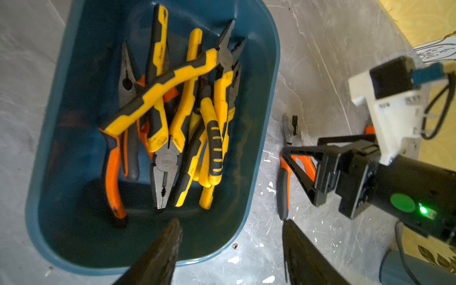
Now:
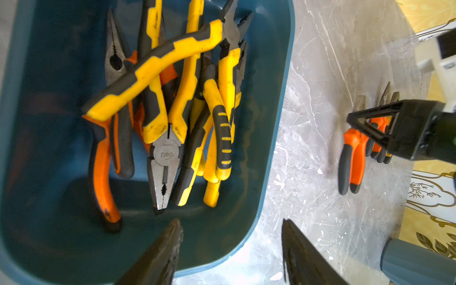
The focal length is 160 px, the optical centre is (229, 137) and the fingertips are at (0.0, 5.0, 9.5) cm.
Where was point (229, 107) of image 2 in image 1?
[221, 121]
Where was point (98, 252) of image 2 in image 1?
[107, 242]
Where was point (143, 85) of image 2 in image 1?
[148, 106]
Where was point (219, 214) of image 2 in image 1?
[213, 216]
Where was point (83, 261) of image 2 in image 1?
[96, 249]
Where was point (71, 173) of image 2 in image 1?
[88, 174]
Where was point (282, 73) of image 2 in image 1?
[268, 93]
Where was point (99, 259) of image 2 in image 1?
[108, 248]
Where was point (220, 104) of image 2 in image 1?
[213, 120]
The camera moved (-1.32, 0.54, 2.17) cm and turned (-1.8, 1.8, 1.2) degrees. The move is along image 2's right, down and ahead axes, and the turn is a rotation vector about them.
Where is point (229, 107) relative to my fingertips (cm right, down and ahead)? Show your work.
In image 1: (221, 121)
Lens distortion: small
With the camera's turn undone = (221, 121) rotated by (1.8, -1.8, -1.2) degrees = (216, 116)
Disparity in x = 216 - 229 = -13 px
Pixels from centre = 216 - 229 = -13 px
Depth = (focal length * move right - pixels from centre * move ahead) / disparity = (160 * (-1.32) - (-13) * 2.17) / (-13) = (-211.2 - (-28.21)) / (-13) = -182.99 / (-13) = 14.1 cm
Right of the camera = (x - centre x) * depth / focal length = (229 - 229) * 14.1 / 160 = 0.0 cm
Down from the camera = (y - centre y) * depth / focal length = (107 - 137) * 14.1 / 160 = -2.6 cm
From the fingertips = (right, down, depth) - fingertips = (0.0, -2.6, 14.1) - (0.0, 5.0, 9.5) = (0.0, -7.6, 4.6) cm
Between the fingers? no
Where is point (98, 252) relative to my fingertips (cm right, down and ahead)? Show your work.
In image 1: (107, 242)
Lens distortion: small
With the camera's turn undone = (107, 242) rotated by (1.8, -1.8, -1.2) degrees = (104, 240)
Disparity in y = 240 - 252 = -12 px
Pixels from centre = 240 - 137 = 103 px
Depth = (focal length * move down - pixels from centre * move ahead) / disparity = (160 * 0.54 - 103 * 2.17) / (-12) = (86.4 - 223.51) / (-12) = -137.11 / (-12) = 11.4 cm
Right of the camera ≈ -9.4 cm
Down from the camera ≈ 7.6 cm
From the fingertips = (right, down, depth) - fingertips = (-9.4, 7.6, 11.4) - (0.0, 5.0, 9.5) = (-9.4, 2.6, 1.9) cm
Between the fingers? no
